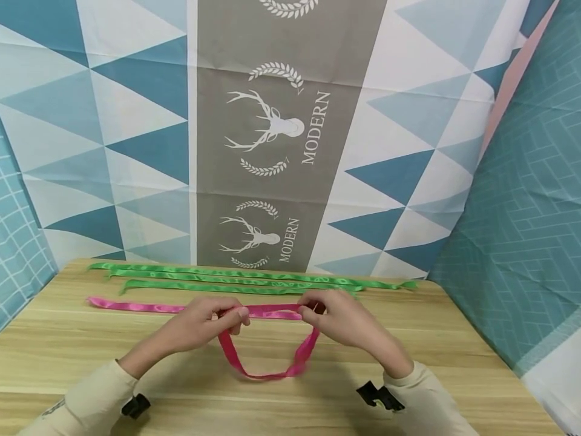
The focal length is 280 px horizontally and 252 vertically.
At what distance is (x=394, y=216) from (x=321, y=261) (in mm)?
222

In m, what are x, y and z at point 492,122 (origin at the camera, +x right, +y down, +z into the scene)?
(0.424, -0.225, 0.649)

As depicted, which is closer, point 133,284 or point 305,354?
point 305,354

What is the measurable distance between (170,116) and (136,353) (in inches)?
17.55

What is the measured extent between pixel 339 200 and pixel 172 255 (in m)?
0.457

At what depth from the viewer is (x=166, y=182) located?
587 mm

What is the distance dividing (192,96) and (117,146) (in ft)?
0.641

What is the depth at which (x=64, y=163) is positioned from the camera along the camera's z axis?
21.13 inches

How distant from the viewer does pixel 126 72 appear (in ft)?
1.533

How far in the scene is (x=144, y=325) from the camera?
53.2cm

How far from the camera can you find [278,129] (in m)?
0.557

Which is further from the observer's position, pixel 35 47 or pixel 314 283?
pixel 314 283

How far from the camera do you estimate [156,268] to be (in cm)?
70.2

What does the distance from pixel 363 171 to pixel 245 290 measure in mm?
412

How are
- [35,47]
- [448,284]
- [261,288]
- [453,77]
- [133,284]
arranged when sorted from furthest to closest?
[448,284]
[261,288]
[133,284]
[453,77]
[35,47]

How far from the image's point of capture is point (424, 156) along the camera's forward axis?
625 mm

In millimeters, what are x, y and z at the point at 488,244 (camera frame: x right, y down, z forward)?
(421, 63, 658)

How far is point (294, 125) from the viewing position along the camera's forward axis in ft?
1.827

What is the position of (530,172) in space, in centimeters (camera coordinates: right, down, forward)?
(42.8, -9.1, 56.0)

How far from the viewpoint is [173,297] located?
2.557ft

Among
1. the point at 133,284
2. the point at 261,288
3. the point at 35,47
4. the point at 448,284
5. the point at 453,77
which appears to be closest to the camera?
the point at 35,47

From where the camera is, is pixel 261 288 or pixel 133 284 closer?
pixel 133 284

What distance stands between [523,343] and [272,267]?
1.772 ft
